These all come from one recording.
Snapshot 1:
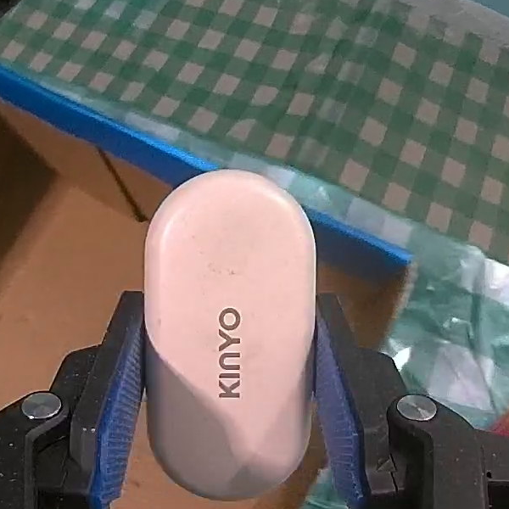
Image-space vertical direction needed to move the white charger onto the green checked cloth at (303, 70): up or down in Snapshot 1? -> up
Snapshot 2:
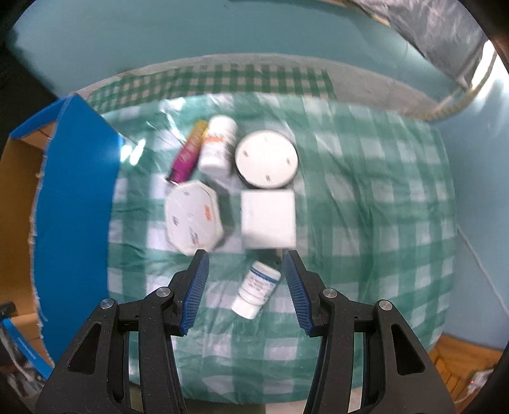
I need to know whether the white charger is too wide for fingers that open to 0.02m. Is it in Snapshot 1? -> yes
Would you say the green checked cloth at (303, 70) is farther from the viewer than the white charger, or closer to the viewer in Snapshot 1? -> farther
